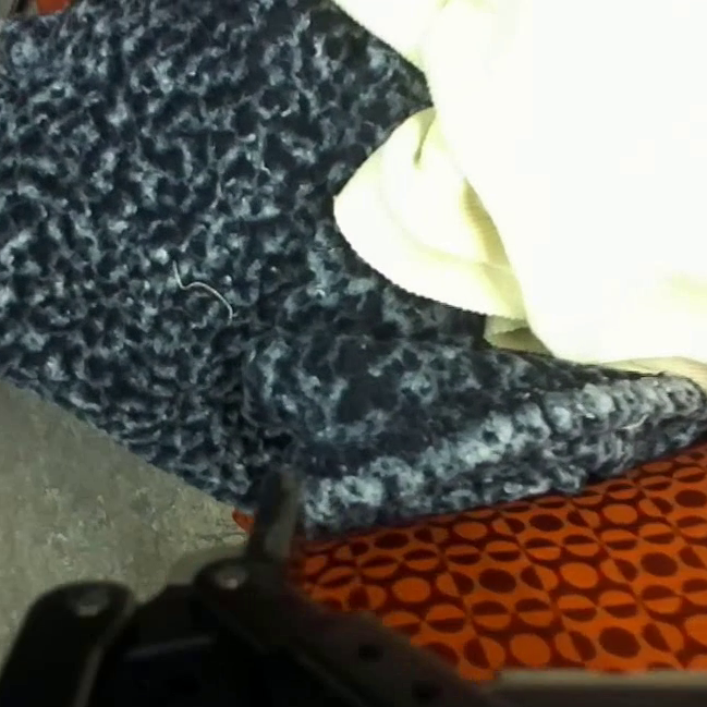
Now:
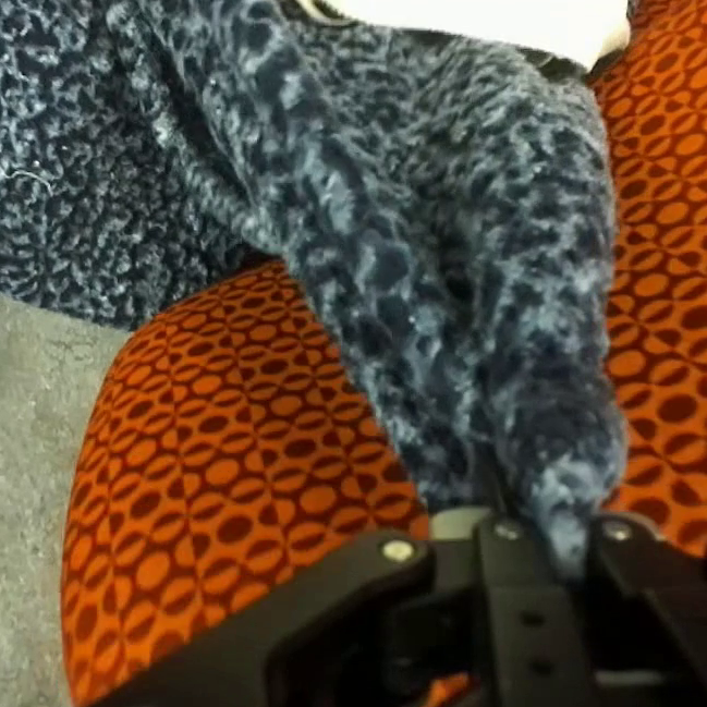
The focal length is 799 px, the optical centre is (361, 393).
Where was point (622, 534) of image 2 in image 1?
on the gripper
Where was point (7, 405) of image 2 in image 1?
hidden
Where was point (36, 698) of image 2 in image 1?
out of view
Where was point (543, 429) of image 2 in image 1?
moved
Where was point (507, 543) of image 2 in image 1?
on the gripper
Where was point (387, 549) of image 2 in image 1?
on the gripper
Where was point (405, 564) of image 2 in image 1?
on the gripper
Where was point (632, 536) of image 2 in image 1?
on the gripper
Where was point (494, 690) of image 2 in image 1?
on the gripper
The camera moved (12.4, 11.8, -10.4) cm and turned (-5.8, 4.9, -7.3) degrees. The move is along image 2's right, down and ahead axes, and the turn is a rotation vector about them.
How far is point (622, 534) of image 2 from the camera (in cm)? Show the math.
Same point in image 1: it moves with the camera, so can't triangulate
Estimated depth ≈ 12.6 cm
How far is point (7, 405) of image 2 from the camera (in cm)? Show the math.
Same point in image 1: hidden, so can't triangulate
Estimated depth ≈ 113.6 cm
